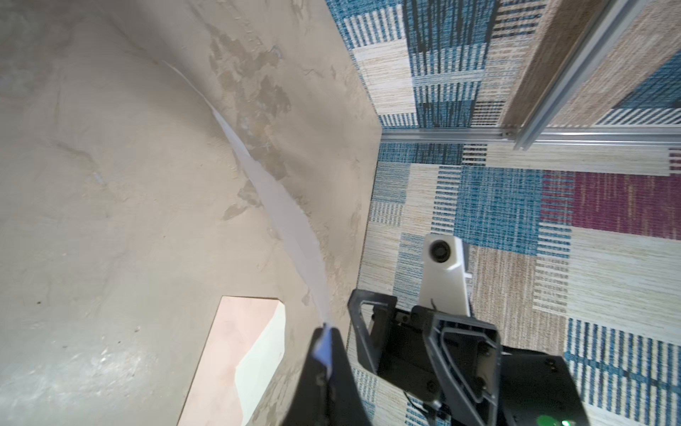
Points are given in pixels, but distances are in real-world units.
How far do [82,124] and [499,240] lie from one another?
0.80 metres

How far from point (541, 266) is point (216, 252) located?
74.6 cm

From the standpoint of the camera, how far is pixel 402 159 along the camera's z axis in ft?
2.62

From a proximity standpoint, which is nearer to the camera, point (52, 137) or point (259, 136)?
point (52, 137)

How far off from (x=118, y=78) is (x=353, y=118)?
440 mm

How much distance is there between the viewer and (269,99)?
0.29 metres

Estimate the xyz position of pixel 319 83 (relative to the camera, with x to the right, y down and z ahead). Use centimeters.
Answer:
(-1.3, -18.6, 39.0)

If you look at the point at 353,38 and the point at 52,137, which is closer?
the point at 52,137

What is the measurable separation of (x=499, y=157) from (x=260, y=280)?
72.1cm

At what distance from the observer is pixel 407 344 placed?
22.2 centimetres

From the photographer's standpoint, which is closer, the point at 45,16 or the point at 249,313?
the point at 45,16

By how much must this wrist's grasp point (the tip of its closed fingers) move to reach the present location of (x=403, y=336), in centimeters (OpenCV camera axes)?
(7.4, 6.6, 13.4)

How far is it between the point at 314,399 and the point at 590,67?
0.56m

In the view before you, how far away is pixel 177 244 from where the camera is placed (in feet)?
0.69

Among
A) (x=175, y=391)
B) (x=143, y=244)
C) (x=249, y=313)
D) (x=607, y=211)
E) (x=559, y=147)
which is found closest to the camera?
(x=143, y=244)

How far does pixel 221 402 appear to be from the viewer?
0.924 ft

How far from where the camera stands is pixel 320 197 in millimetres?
441

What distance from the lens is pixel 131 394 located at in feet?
0.63

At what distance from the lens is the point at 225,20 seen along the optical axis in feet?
0.74

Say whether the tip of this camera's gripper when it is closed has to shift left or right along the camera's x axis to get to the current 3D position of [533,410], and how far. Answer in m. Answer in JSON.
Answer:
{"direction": "right", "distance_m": 0.177}

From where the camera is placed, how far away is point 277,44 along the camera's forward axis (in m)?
0.29

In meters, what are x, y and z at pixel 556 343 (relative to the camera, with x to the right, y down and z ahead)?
(0.539, 0.301, 0.558)

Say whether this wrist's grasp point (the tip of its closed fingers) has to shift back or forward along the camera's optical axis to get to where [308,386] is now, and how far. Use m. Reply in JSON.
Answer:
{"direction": "back", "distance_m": 0.030}

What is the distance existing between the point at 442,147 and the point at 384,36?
406mm

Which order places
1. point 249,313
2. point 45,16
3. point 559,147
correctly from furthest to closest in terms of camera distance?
point 559,147, point 249,313, point 45,16

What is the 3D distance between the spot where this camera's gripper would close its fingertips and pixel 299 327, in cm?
37.5

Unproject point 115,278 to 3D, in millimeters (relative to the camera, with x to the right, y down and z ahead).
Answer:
(-153, 50, 174)
